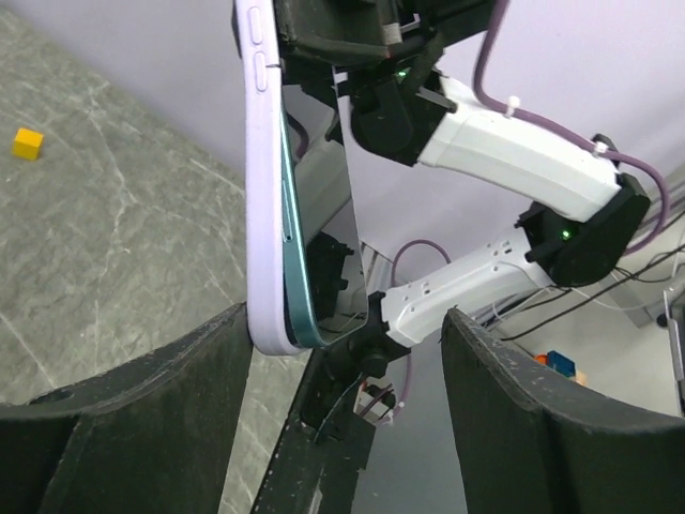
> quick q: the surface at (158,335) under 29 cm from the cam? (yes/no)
no
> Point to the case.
(260,182)
